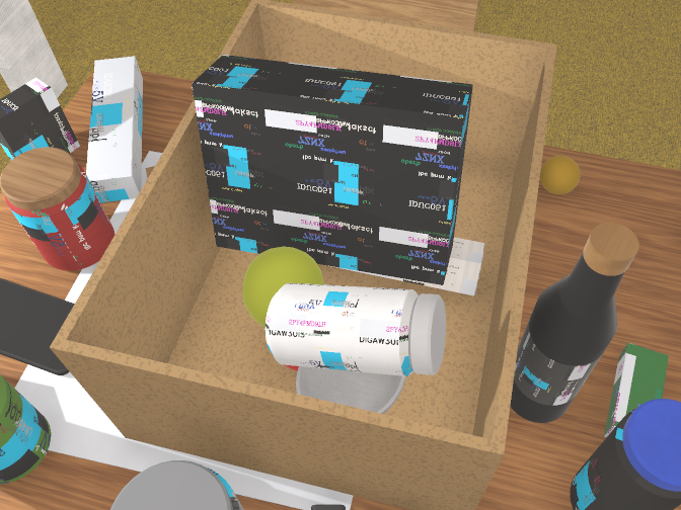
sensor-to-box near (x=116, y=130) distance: 75 centimeters
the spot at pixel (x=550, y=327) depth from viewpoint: 47 centimeters
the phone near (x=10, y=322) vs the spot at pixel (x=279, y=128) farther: The phone near (x=10, y=322)
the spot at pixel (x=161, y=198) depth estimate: 54 centimeters
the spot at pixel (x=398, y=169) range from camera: 52 centimeters
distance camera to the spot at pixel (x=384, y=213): 55 centimeters
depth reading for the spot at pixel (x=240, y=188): 58 centimeters
